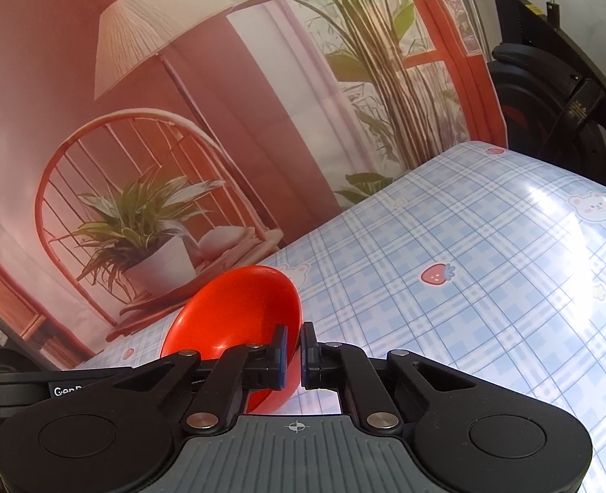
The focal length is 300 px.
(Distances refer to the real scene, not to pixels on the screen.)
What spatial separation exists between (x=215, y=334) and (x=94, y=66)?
0.430 m

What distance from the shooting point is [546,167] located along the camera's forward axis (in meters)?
0.270

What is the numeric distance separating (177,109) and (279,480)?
46.3cm

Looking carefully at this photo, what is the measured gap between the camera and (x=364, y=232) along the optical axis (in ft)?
1.143

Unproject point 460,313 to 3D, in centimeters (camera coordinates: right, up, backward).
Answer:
(12.1, -5.0, -21.0)

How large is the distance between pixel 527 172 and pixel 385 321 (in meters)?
0.243

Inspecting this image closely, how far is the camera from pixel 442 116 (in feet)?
1.513

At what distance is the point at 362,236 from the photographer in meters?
0.345

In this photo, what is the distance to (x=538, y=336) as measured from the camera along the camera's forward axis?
0.520 feet

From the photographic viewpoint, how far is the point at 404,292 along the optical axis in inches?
10.02

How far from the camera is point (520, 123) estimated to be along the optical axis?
52.2 cm

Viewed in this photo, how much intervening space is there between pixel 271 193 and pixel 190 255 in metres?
0.179

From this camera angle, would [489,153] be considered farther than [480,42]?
No

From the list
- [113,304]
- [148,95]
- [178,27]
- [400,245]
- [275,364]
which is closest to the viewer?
[275,364]

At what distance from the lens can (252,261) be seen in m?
0.552

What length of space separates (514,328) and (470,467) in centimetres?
18.3

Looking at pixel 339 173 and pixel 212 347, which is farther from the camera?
pixel 339 173

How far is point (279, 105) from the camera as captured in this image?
1.400ft

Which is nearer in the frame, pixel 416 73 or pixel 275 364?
pixel 275 364

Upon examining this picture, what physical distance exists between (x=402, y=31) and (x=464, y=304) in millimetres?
423

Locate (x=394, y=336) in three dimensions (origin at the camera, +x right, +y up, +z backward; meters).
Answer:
(0.073, -0.071, -0.227)

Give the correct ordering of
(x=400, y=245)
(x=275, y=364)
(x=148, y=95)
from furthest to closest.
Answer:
1. (x=148, y=95)
2. (x=400, y=245)
3. (x=275, y=364)

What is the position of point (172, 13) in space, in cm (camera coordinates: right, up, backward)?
(-18.0, 33.3, -31.1)
